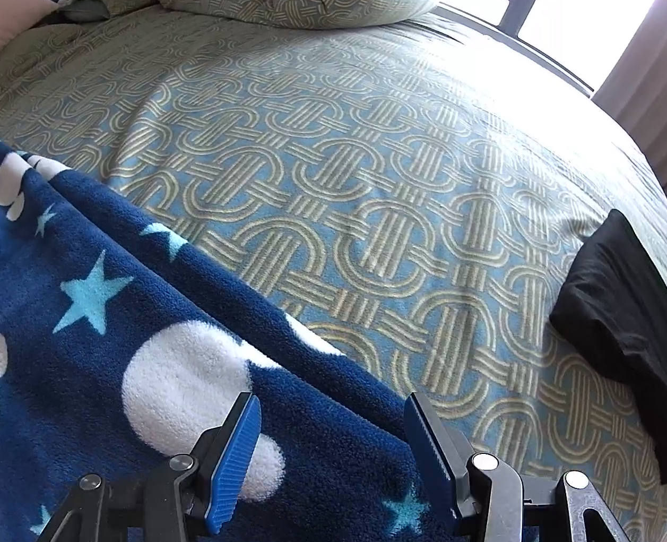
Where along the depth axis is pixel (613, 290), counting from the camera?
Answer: 22.3 cm.
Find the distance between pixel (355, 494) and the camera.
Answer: 11.2 cm.
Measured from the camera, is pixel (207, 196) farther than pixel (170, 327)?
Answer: Yes.
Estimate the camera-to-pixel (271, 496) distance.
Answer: 10.6 cm.
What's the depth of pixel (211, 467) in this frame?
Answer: 7.0 cm.
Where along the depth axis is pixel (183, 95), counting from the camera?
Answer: 30.4 cm.
